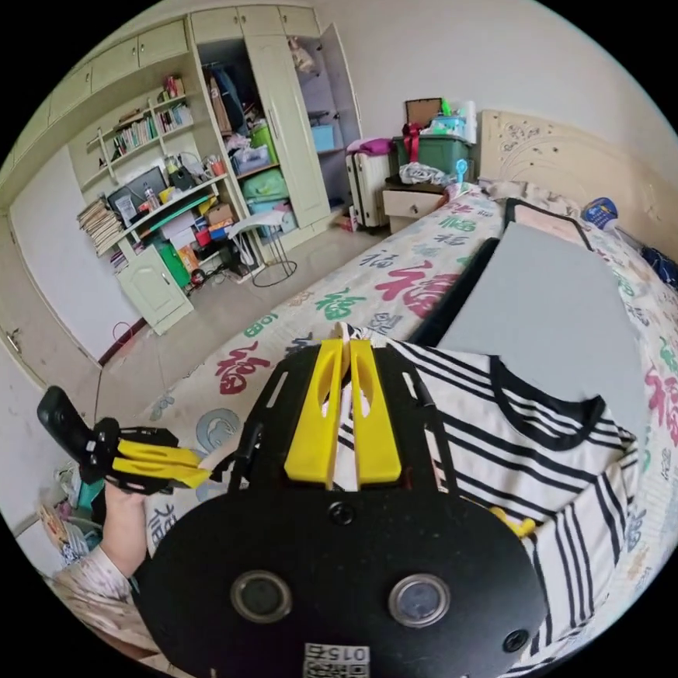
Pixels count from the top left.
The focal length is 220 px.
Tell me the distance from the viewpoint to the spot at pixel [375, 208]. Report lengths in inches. 92.9
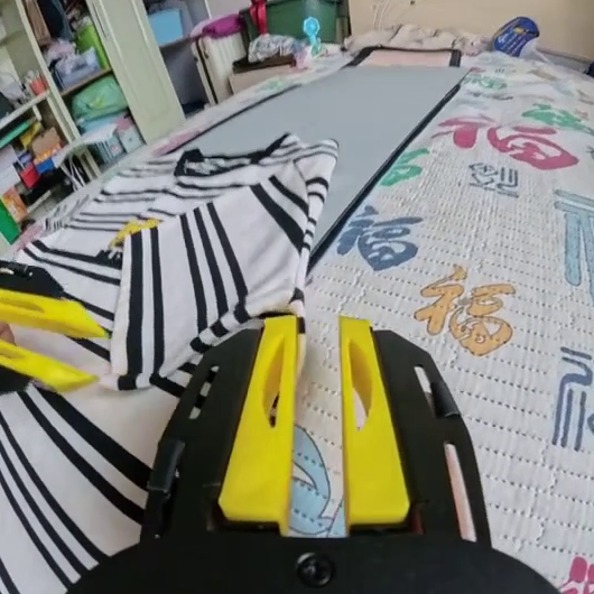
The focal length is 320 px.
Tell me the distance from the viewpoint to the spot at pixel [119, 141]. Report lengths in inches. 113.8
